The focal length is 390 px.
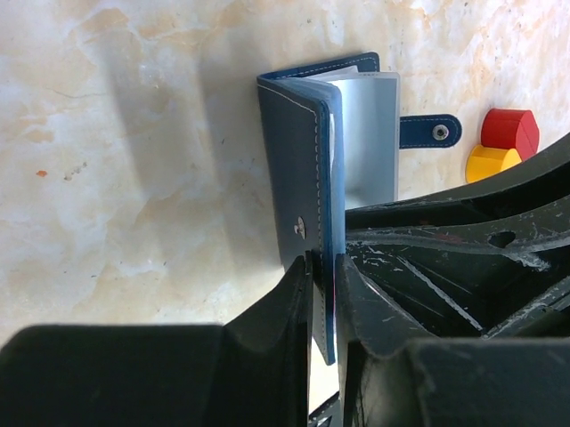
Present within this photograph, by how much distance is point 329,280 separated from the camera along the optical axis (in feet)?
0.45

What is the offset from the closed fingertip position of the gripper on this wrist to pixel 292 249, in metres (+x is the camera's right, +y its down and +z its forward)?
(-0.011, -0.003, 0.030)

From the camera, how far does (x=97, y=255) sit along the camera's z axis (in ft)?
0.51

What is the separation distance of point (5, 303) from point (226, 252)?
8.5cm

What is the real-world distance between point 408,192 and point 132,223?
0.647 feet

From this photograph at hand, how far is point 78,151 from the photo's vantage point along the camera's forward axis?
14.2cm

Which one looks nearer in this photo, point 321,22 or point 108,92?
point 108,92

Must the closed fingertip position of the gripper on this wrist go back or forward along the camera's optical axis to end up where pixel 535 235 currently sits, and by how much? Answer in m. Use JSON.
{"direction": "back", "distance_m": 0.024}

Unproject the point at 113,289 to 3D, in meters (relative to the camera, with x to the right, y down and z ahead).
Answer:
(-0.069, 0.031, 0.162)

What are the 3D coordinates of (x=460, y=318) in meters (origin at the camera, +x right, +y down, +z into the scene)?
(0.074, 0.045, 0.156)

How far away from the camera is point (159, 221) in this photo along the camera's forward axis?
167 millimetres

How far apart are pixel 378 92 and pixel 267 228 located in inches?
3.50

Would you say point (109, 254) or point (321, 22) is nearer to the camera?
point (109, 254)

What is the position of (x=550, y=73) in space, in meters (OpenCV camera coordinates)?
(0.305, -0.161, 0.410)

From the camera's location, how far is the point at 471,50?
0.29 m

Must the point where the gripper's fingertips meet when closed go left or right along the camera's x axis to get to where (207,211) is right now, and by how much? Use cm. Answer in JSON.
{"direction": "left", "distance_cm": 5.0}

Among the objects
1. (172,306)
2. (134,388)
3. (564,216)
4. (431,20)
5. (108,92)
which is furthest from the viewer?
(431,20)

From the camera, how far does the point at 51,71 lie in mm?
132

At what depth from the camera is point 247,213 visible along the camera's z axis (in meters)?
0.19

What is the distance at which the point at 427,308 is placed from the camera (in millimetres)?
167

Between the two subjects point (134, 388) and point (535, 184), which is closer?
point (134, 388)

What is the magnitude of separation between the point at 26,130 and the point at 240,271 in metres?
0.11

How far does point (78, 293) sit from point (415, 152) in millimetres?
225

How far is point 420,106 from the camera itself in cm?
26.5

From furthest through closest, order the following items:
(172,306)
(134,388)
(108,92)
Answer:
(172,306)
(108,92)
(134,388)

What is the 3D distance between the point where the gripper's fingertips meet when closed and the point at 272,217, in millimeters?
63

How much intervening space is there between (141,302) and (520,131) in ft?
1.05
